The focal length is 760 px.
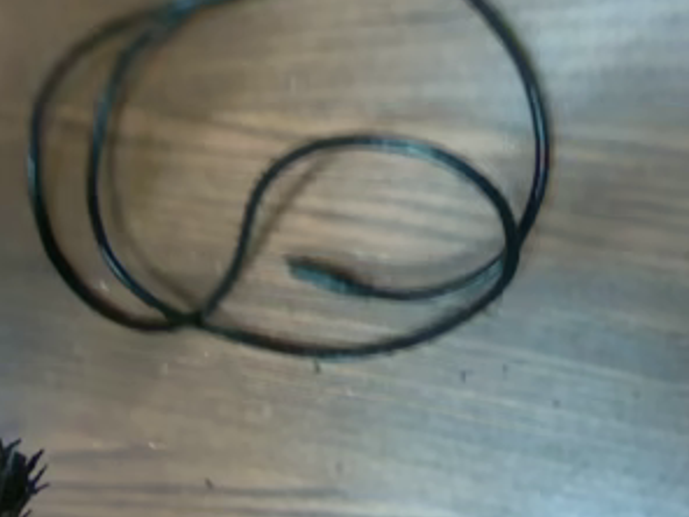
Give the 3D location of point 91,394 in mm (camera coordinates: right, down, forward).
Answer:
(-125, 67, 386)

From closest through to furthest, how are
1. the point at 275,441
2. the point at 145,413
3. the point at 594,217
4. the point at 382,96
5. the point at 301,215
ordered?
the point at 594,217 → the point at 382,96 → the point at 301,215 → the point at 275,441 → the point at 145,413

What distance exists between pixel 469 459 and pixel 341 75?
16.6 cm

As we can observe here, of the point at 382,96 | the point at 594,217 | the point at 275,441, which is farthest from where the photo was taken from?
the point at 275,441

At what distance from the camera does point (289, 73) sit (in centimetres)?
30.6

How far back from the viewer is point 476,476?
315 mm

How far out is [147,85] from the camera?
1.092 feet

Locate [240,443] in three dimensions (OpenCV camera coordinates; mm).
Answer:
(-47, 85, 358)

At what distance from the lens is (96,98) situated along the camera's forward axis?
0.345 m

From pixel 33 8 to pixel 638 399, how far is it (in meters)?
0.311

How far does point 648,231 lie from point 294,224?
141 millimetres

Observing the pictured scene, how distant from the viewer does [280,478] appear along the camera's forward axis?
13.93 inches

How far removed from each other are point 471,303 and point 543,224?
1.70 inches

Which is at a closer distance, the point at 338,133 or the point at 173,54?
the point at 338,133

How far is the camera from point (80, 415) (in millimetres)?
392

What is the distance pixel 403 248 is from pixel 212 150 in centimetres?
9.4

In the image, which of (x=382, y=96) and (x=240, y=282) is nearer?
(x=382, y=96)

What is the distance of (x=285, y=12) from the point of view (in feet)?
0.987

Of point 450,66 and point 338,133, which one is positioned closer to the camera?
point 450,66

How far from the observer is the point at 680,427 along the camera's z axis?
0.279 meters

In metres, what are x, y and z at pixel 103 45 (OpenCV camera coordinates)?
(-0.107, -0.095, 0.337)

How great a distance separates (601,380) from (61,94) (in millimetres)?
268

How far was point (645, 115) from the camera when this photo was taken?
0.258 metres
